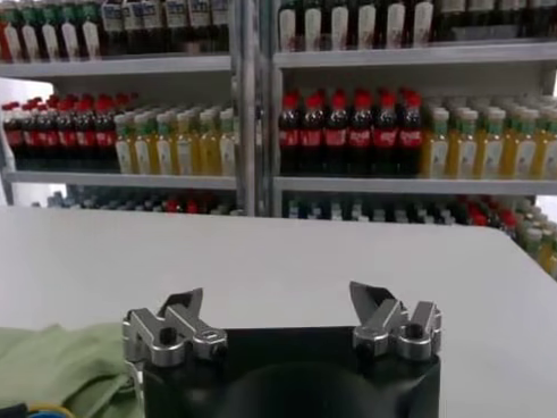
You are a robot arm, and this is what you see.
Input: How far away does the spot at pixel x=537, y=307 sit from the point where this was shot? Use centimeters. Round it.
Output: I'd estimate 40 centimeters.
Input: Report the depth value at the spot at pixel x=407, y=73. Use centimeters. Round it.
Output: Roughly 129 centimeters.
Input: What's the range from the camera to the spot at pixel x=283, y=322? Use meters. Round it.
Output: Somewhere near 0.38 meters.
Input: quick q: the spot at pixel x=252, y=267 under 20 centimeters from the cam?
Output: no
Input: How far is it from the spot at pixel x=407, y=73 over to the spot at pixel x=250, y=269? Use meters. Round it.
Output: approx 1.09 meters
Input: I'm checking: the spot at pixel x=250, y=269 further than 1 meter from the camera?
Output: no
